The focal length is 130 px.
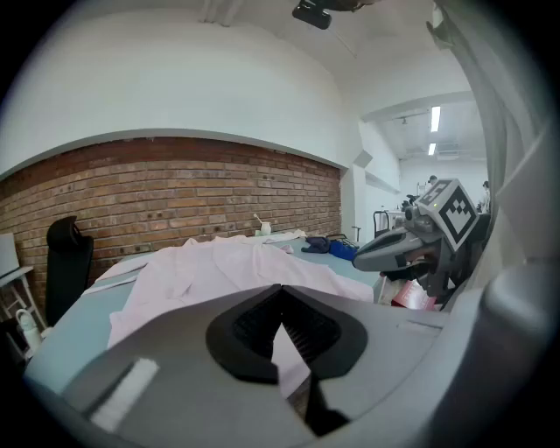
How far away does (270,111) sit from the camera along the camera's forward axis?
0.811 m

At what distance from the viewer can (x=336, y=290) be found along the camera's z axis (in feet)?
0.927

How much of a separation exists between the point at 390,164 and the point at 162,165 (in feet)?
15.438

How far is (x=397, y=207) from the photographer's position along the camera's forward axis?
3727 millimetres

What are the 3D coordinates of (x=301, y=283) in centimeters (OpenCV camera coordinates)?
(5.8, 16.3, 32.7)

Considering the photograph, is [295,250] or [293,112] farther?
[293,112]

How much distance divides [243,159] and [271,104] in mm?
497

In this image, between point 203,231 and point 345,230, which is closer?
point 203,231

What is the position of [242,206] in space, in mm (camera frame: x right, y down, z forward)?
(-257, -109, 905)

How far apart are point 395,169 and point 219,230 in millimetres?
5023

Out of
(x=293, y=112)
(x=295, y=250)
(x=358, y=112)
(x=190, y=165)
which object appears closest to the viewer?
(x=295, y=250)

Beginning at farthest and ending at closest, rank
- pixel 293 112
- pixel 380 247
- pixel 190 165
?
1. pixel 293 112
2. pixel 190 165
3. pixel 380 247

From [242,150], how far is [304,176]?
638 millimetres

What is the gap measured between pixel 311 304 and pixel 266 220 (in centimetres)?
96.2

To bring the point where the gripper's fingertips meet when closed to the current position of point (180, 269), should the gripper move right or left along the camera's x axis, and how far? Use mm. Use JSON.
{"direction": "left", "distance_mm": 355}

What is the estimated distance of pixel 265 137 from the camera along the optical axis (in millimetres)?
811

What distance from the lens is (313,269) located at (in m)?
0.393

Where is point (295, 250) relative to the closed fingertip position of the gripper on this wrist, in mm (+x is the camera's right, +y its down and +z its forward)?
(67, 79, 494)

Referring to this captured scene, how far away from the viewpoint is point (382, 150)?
99.24 inches

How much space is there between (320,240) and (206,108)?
38.68 inches

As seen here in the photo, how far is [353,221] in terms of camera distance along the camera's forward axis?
153.2 centimetres

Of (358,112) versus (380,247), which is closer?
(380,247)

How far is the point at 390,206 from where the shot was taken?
11.063 ft

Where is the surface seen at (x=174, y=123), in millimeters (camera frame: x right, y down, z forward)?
(-558, -527, 491)

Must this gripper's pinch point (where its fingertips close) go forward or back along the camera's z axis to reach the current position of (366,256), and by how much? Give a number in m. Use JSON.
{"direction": "forward", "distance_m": 0.055}

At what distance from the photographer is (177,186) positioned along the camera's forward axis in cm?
65.2

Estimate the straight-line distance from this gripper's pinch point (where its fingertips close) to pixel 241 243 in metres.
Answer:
0.642
